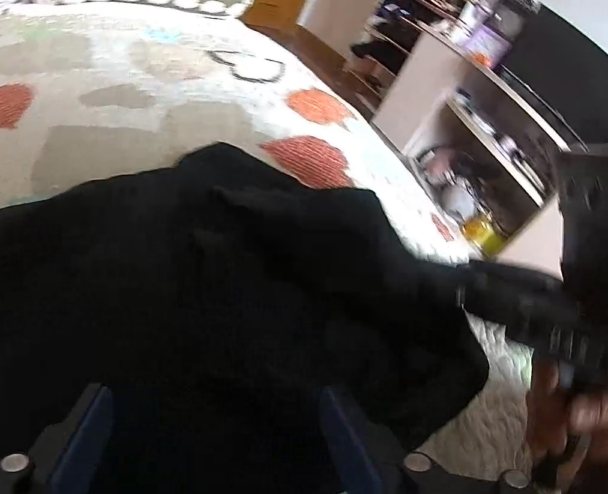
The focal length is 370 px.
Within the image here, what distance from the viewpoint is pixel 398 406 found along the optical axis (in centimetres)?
18.5

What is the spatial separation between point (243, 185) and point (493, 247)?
1.407 m

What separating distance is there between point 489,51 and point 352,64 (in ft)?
3.150

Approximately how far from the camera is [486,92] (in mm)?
1431

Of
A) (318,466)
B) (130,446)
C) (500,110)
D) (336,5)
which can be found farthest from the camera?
(336,5)

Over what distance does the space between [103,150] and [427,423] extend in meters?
0.280

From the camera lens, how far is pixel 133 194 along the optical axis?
0.187 metres

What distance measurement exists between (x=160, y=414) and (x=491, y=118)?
69.19 inches

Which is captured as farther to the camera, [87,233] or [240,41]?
[240,41]

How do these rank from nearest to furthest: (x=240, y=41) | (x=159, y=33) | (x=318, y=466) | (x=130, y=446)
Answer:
(x=130, y=446) → (x=318, y=466) → (x=159, y=33) → (x=240, y=41)

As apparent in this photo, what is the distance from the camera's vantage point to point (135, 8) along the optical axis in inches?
19.07

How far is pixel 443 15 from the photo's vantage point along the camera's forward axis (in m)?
1.575

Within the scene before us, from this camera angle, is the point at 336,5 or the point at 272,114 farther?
the point at 336,5

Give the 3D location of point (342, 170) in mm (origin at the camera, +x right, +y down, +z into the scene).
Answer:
(39, -73, 352)

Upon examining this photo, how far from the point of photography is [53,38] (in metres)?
0.319

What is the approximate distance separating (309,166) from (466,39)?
6.003 feet

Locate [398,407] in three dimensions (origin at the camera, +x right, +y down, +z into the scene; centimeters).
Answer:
(5.5, 8.4, 18.4)

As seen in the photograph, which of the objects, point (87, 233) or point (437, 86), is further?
point (437, 86)

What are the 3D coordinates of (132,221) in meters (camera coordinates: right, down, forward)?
(-0.086, -0.014, 0.174)

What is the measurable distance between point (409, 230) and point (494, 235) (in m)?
1.222

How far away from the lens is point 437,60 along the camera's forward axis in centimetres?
141.3

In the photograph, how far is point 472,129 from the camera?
132.1 centimetres

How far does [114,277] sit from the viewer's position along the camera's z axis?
0.151 meters
